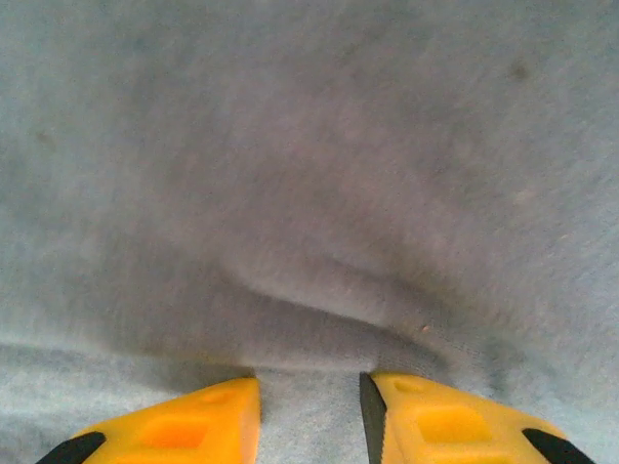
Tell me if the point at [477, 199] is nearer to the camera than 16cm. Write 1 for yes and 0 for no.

1

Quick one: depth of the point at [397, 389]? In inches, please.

3.0in.

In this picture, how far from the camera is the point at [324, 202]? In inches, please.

The camera is 2.8in from the point at [324, 202].

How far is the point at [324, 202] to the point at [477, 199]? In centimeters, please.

2.6cm

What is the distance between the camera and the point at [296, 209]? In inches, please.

2.8in or so.

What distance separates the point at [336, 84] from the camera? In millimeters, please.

It's roughly 61mm from the lens.

